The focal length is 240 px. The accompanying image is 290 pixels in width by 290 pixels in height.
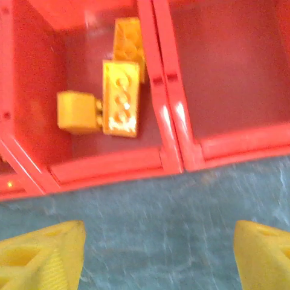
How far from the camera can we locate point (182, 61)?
0.23 metres

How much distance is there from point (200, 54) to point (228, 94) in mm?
50

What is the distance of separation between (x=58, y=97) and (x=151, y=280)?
184mm

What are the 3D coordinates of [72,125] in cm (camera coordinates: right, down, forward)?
(-6.4, -1.8, 21.4)

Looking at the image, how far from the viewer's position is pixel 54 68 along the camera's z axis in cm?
23.7

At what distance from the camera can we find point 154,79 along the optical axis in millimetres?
152

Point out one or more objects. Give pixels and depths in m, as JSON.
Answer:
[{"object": "end bin", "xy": [259, 142], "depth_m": 0.168}]

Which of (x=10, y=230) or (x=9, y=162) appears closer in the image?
(x=9, y=162)

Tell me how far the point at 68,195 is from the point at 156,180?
0.09 metres

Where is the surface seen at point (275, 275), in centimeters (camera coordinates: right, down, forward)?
(3.5, 3.5, 6.1)

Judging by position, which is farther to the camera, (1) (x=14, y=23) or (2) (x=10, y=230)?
(2) (x=10, y=230)

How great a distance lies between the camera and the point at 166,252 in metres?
0.21

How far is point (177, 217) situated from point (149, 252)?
0.04 meters

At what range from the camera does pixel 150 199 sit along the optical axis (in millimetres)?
219

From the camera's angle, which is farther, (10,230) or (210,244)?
(10,230)

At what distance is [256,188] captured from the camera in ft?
0.65

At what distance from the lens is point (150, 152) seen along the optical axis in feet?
0.59

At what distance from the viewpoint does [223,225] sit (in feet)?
0.66
